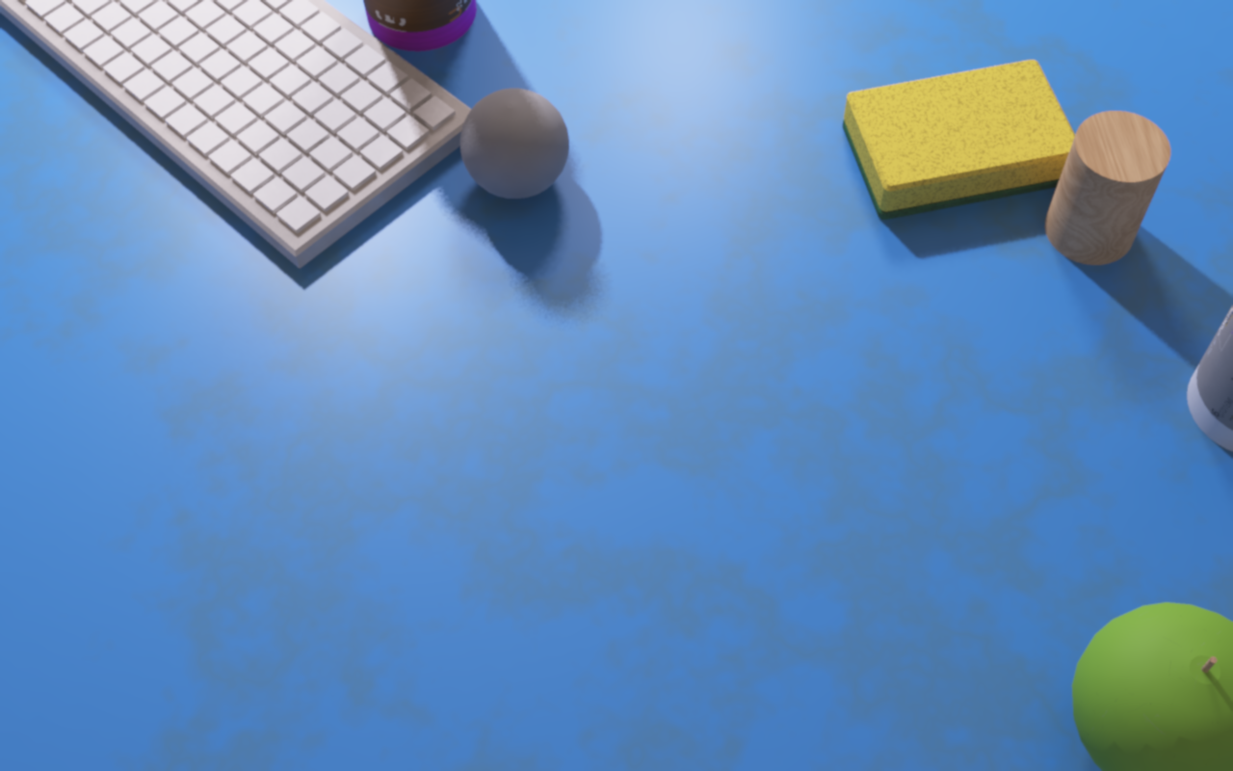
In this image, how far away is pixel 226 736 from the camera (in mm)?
631

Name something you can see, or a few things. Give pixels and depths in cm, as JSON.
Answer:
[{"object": "ball", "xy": [514, 143], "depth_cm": 73.9}, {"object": "sponge", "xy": [957, 139], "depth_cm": 76.5}]

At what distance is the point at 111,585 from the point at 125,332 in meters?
0.14

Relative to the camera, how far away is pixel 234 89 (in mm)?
808

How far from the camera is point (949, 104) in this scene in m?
0.78

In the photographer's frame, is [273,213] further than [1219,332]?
Yes

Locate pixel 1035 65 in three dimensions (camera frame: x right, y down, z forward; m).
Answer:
(0.224, -0.172, 0.791)

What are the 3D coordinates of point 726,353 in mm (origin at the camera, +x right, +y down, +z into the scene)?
(55, -16, 729)

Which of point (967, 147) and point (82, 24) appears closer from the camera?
point (967, 147)

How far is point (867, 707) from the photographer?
2.071ft

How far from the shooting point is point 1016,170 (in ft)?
2.49

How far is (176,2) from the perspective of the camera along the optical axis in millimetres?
845

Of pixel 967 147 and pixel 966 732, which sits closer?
pixel 966 732

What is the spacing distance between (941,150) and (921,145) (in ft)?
0.04

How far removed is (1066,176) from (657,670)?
12.42 inches

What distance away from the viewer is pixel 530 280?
75.6cm

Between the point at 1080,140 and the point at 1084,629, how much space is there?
0.23 metres

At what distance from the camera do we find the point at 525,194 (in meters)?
0.76
